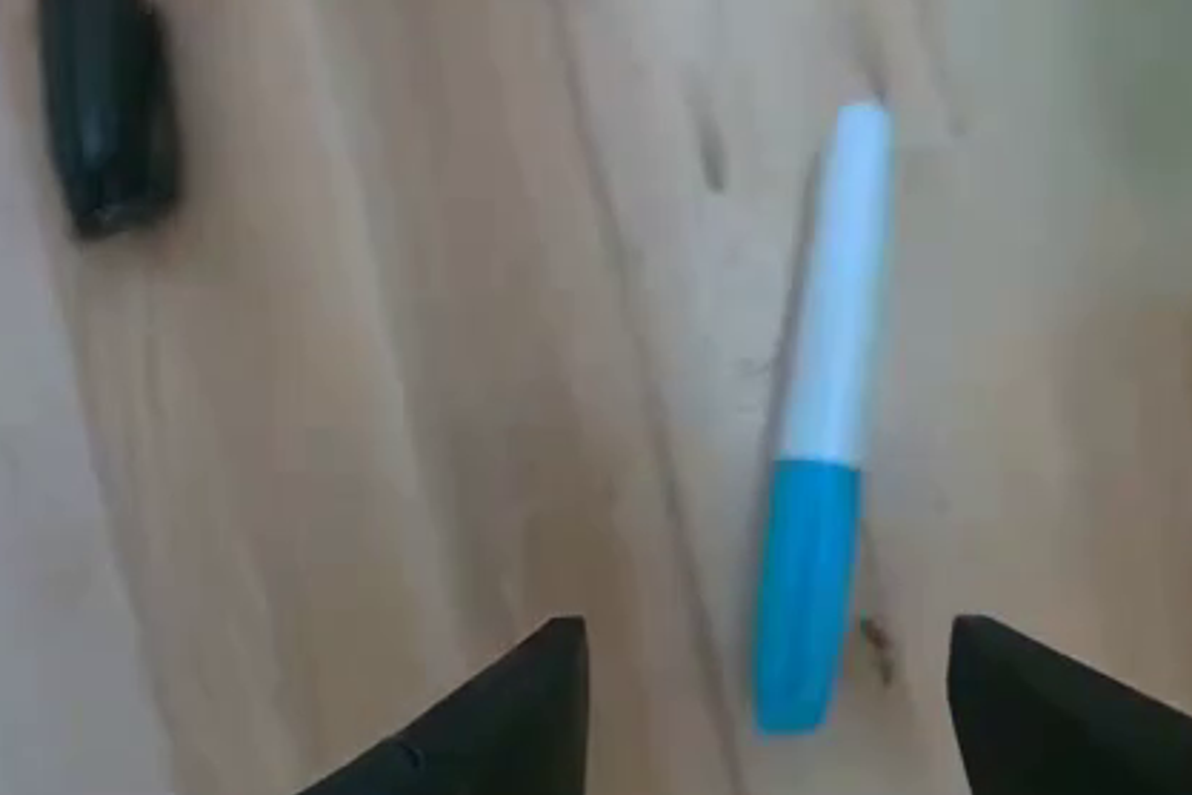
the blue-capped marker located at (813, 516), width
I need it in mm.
11 mm

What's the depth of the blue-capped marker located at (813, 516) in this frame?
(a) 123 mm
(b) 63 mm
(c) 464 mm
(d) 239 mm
a

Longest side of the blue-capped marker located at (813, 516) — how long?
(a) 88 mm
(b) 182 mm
a

